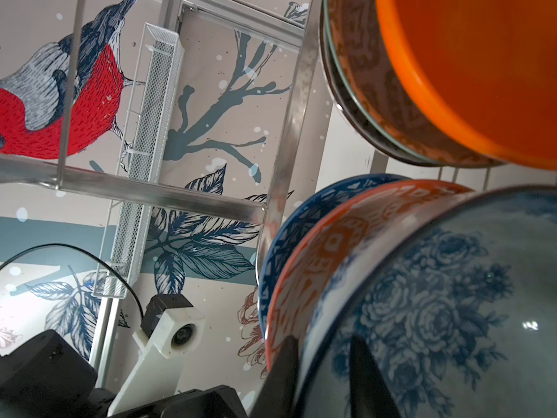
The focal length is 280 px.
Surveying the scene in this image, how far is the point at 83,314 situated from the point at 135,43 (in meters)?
0.528

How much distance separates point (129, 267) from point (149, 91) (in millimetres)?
324

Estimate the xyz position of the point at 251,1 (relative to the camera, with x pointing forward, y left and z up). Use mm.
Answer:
(555, 51, 393)

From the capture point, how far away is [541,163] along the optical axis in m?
0.064

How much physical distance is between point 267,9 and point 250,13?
0.038m

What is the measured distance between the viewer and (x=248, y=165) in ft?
2.169

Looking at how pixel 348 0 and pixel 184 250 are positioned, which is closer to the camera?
pixel 348 0

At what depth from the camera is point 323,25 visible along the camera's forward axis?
4.26 inches

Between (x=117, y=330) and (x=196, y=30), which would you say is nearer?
(x=196, y=30)

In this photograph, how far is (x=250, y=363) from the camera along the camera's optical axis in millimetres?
733

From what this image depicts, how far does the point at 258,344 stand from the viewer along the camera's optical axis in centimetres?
72.9

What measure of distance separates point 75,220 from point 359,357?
2.293ft

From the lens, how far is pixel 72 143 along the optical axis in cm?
61.6

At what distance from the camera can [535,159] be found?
64 mm

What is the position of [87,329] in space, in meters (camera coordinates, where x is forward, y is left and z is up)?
(0.675, 0.385, -0.231)

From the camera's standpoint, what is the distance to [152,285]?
678 millimetres

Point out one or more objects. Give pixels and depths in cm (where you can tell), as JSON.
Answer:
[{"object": "blue-white floral bowl", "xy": [488, 310]}, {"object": "dish rack", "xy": [185, 197], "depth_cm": 18.0}, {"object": "grey-green patterned bowl", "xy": [358, 55]}, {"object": "plain orange bowl", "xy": [532, 51]}]

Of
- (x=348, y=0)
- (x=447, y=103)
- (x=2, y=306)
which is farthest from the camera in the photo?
(x=2, y=306)
